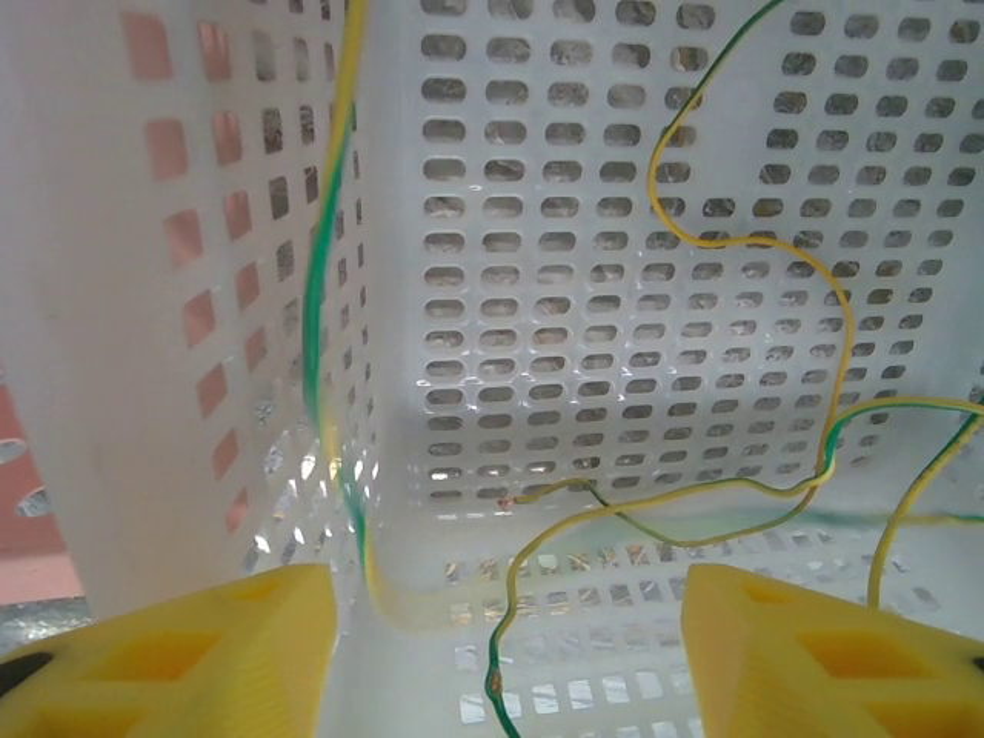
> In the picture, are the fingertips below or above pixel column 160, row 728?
Above.
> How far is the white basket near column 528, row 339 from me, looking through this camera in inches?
Roughly 7.1 in.
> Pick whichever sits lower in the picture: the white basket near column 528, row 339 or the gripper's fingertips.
The gripper's fingertips.
